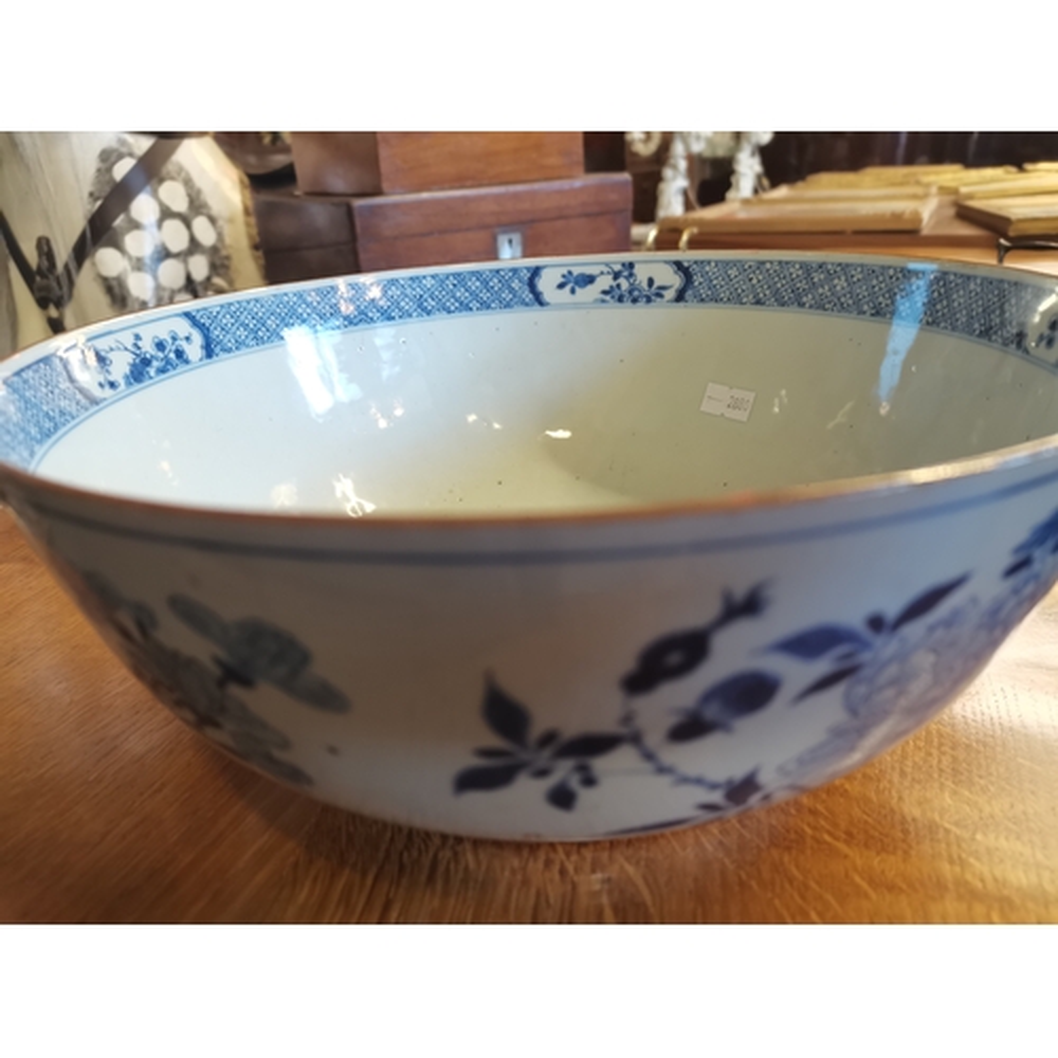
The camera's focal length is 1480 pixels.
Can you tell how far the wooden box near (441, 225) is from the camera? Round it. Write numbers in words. Forty-nine inches.
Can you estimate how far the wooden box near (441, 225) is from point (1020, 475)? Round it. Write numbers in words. Thirty-four inches.
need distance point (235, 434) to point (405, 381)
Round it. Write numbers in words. Four inches.
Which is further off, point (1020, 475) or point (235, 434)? Point (235, 434).
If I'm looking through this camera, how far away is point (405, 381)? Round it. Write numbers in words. Thirty-one inches.
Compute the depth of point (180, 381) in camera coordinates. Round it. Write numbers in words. Twenty-seven inches.
